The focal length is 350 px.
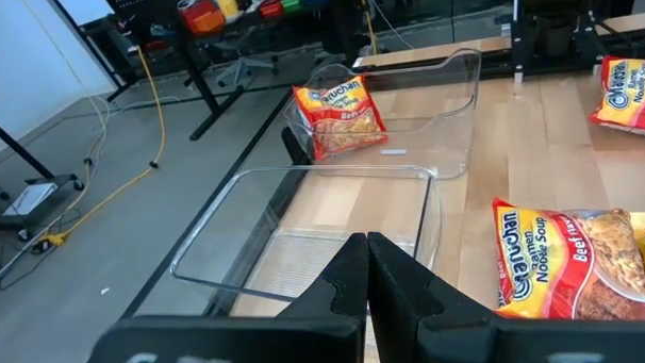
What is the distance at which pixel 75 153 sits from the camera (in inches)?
138.35

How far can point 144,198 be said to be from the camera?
2.428 m

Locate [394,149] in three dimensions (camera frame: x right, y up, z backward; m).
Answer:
(0.111, 0.049, -0.528)

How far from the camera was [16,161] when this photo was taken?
11.884 ft

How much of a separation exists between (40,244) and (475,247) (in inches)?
114.87

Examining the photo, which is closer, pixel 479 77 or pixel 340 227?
pixel 340 227

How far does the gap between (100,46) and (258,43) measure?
2.186 m

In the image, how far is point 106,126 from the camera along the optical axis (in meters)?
3.878

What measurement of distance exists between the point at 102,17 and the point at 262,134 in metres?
2.768

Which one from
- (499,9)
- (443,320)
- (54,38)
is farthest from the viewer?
(54,38)

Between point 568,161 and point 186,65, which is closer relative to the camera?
point 568,161

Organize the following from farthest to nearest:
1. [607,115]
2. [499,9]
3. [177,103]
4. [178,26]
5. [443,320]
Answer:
[177,103] > [499,9] > [178,26] > [607,115] > [443,320]

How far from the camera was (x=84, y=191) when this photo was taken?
9.236ft

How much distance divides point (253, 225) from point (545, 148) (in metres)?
0.391

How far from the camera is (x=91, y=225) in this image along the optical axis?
237.7 centimetres

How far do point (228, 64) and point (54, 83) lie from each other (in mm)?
2173

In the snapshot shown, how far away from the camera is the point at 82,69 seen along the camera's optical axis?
14.407ft

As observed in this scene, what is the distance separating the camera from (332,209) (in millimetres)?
472

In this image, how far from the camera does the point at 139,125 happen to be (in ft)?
11.748

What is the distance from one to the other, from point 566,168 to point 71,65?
5357 millimetres

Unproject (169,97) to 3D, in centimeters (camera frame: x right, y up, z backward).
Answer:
(-173.3, 95.4, -395.5)

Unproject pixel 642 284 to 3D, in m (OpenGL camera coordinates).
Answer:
(0.234, -0.076, -0.242)

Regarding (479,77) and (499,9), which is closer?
(479,77)
